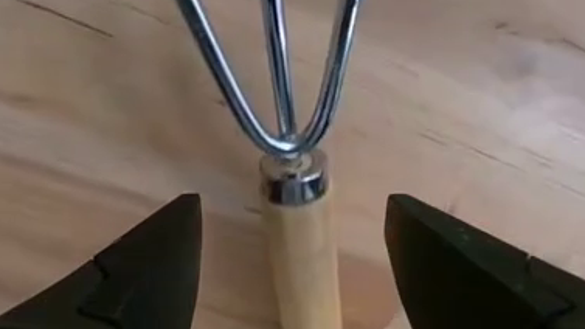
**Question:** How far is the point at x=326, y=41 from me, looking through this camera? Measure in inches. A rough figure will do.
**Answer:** approximately 5 inches

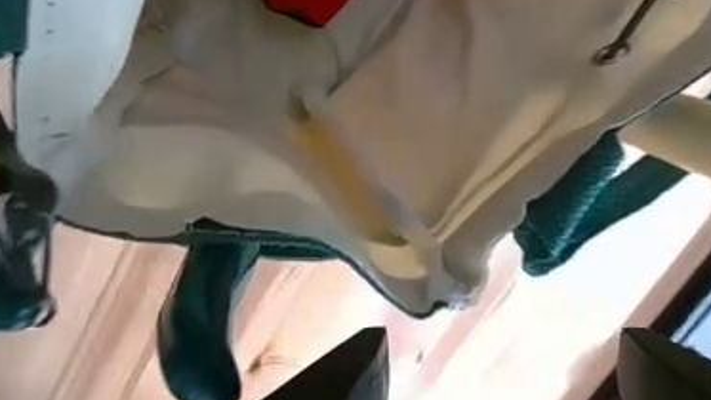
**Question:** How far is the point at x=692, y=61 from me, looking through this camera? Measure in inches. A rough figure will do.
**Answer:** approximately 5 inches

